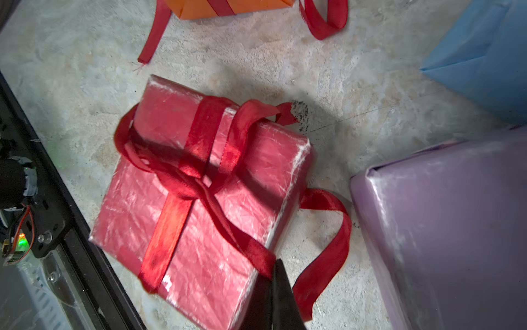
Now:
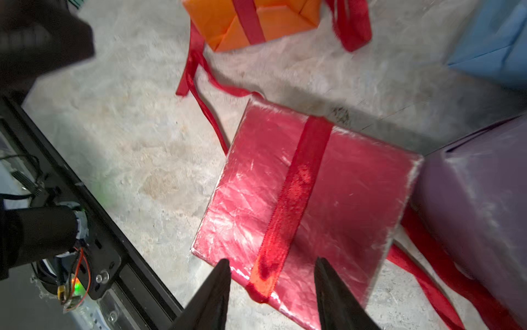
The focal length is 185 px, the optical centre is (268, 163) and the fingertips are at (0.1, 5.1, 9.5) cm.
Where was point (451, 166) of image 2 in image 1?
[372, 186]
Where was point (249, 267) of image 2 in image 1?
[141, 256]
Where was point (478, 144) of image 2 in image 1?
[405, 166]
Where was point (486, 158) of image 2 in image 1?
[408, 183]
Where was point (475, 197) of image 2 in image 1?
[389, 225]
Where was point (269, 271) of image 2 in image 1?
[158, 261]
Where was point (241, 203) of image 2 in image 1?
[136, 191]
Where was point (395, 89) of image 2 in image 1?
[361, 90]
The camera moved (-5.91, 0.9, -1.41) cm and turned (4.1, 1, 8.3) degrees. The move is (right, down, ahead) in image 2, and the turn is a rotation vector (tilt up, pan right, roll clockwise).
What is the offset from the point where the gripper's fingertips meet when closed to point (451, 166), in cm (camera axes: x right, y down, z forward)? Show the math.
In image 1: (372, 186)
Lens distortion: small
Without the rotation = (372, 186) rotated by (-4.1, -1, -8.3) degrees = (372, 184)
Shift in x = 372 - 451 = -79 px
Pixels from centre = 372 - 268 = 104 px
Depth = (focal length * move right - pixels from centre * move ahead) / shift = (185 * (-5.91) - 104 * (-1.41)) / (-79) = (-1093.35 - (-146.64)) / (-79) = -946.71 / (-79) = 12.0 cm
Right of the camera = (x - centre x) * depth / focal length = (451 - 268) * 12.0 / 185 = 11.9 cm
Down from the camera = (y - centre y) * depth / focal length = (166 - 163) * 12.0 / 185 = 0.2 cm
From the fingertips = (right, down, depth) - fingertips = (11.9, 0.2, 12.0) - (0.1, 5.1, 9.5) = (11.8, -4.9, 2.5) cm
Would closing now pinch that exact spot? no
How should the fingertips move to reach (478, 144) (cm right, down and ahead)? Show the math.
In image 1: (405, 166)
Lens distortion: small
Without the rotation = (405, 166) rotated by (-4.1, -1, -8.3) degrees = (400, 160)
Shift in x = 400 - 478 = -78 px
Pixels from centre = 400 - 268 = 132 px
Depth = (focal length * move right - pixels from centre * move ahead) / shift = (185 * (-5.91) - 132 * (-1.41)) / (-78) = (-1093.35 - (-186.12)) / (-78) = -907.23 / (-78) = 11.6 cm
Right of the camera = (x - centre x) * depth / focal length = (478 - 268) * 11.6 / 185 = 13.2 cm
Down from the camera = (y - centre y) * depth / focal length = (144 - 163) * 11.6 / 185 = -1.2 cm
From the fingertips = (right, down, depth) - fingertips = (13.2, -1.2, 11.6) - (0.1, 5.1, 9.5) = (13.1, -6.3, 2.1) cm
Would closing now pinch that exact spot? no
